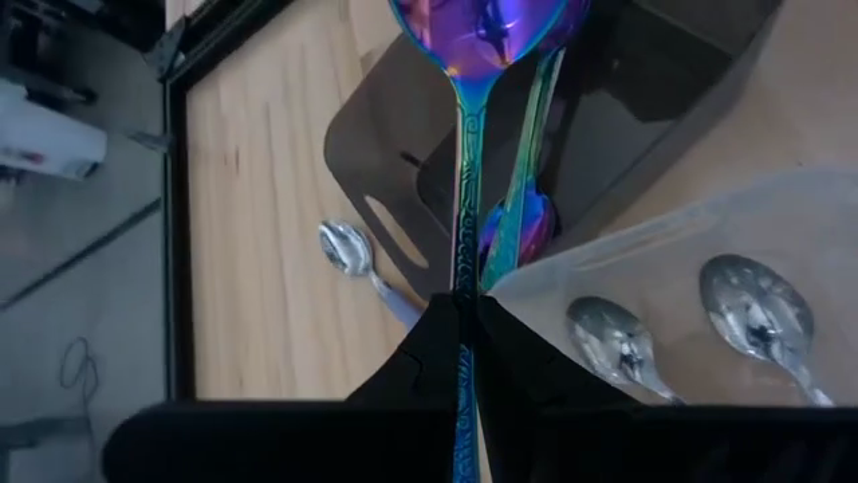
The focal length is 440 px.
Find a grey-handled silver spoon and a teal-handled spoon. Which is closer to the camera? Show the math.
Grey-handled silver spoon: pixel (758, 309), depth ≈ 19.2 cm
Teal-handled spoon: pixel (475, 34), depth ≈ 9.4 cm
Comparison: 9.4 < 19.2
Closer to the camera: teal-handled spoon
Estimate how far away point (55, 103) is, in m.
2.789
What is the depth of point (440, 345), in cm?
7.7
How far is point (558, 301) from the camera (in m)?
0.239
